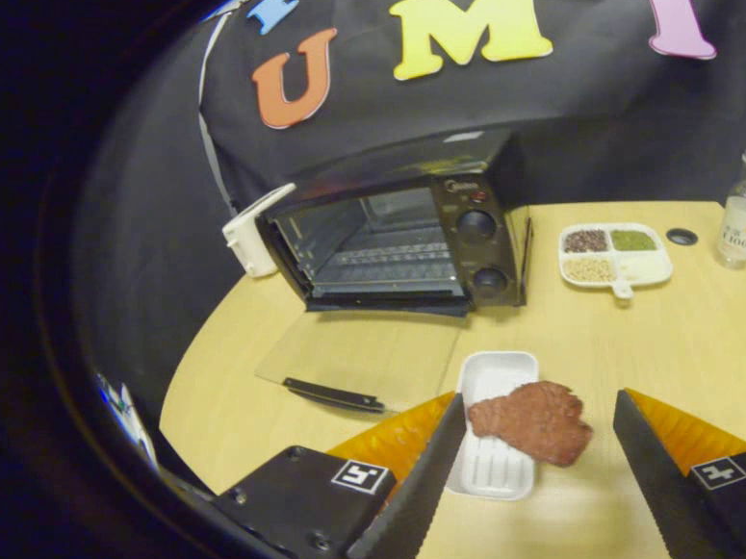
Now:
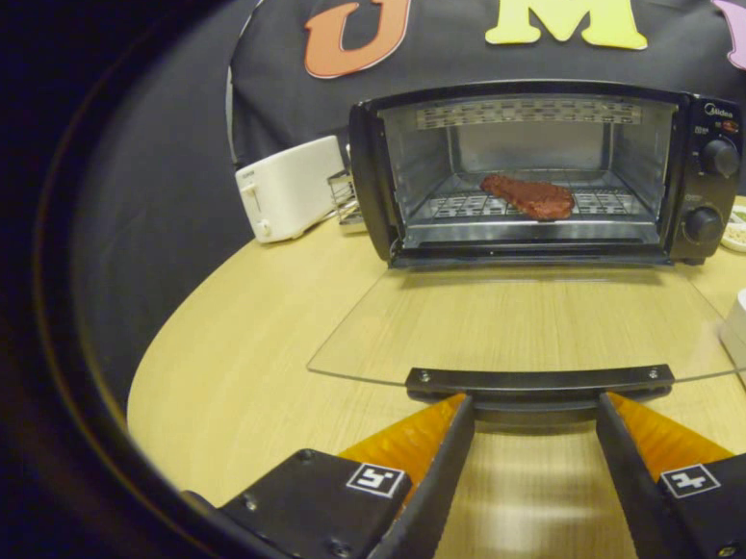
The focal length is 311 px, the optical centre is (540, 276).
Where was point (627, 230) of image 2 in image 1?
[442, 284]
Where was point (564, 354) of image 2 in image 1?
[372, 376]
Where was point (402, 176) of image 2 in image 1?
[302, 252]
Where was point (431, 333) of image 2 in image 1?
[322, 355]
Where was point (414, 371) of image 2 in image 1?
[290, 381]
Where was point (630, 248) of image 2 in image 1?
[445, 299]
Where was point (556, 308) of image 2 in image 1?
[386, 343]
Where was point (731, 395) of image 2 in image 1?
hidden
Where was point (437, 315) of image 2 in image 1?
[329, 343]
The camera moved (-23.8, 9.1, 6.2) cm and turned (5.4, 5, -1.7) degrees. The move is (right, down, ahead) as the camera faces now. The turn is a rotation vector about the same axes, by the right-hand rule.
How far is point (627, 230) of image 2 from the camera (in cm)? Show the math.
In image 1: (442, 284)
Lens distortion: too large to triangulate
Depth ≈ 29.1 cm
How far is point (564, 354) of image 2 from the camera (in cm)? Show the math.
In image 1: (372, 376)
Lens distortion: too large to triangulate
Depth ≈ 20.7 cm
